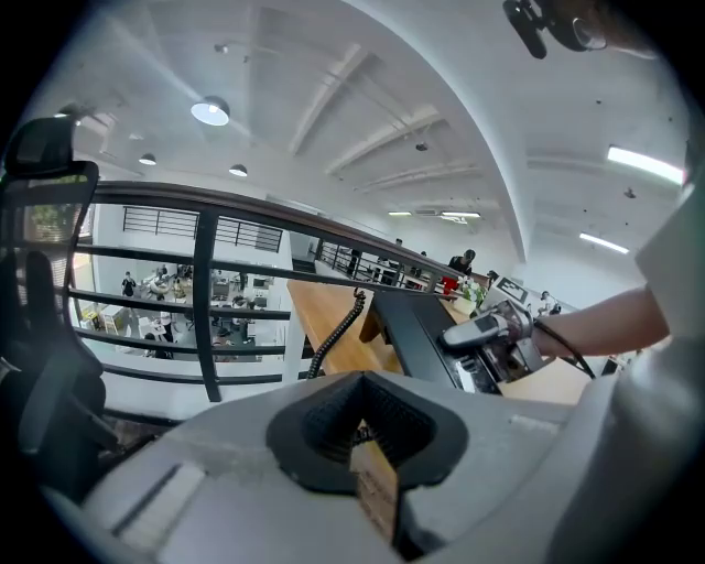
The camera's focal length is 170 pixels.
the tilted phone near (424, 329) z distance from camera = 22 cm
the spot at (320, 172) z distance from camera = 555 cm
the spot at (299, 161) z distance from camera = 499 cm
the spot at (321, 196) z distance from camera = 613 cm
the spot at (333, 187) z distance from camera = 612 cm
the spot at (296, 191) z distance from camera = 560 cm
